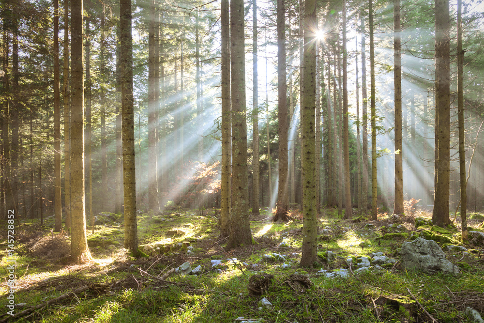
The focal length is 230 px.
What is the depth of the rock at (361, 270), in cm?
432.8
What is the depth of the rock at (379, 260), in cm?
499.6
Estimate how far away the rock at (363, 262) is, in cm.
494.5
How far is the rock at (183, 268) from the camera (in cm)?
489.1
